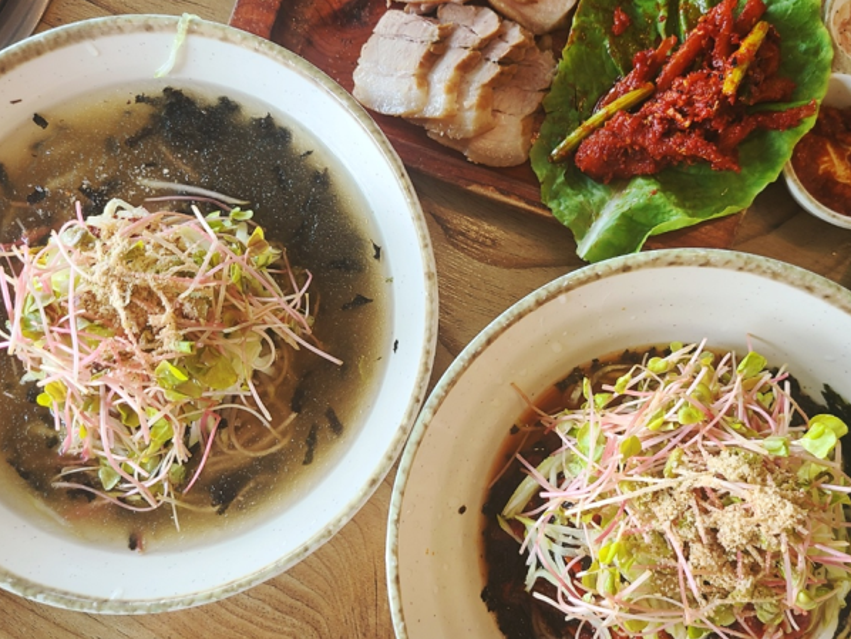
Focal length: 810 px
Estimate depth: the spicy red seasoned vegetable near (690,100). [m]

0.316 m

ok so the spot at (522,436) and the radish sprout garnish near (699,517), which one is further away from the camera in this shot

The spot at (522,436)

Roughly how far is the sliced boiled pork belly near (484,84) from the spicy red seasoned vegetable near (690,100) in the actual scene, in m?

0.081 m

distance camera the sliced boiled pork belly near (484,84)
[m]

0.322 m

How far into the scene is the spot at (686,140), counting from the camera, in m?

0.317 m

